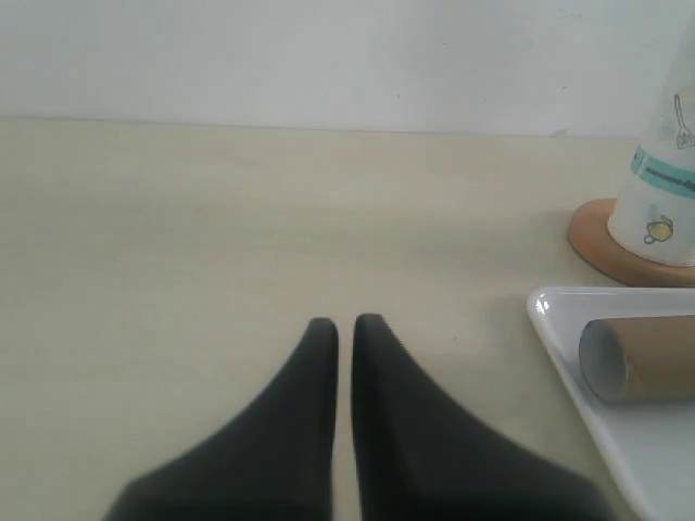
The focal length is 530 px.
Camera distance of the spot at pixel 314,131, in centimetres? 66.5
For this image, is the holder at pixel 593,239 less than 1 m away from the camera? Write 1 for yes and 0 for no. 1
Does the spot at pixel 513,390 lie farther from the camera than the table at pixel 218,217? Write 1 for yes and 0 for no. 0
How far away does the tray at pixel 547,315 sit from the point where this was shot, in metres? 0.396
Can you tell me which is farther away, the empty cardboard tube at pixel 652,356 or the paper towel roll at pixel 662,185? paper towel roll
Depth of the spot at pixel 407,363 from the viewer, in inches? 3.7
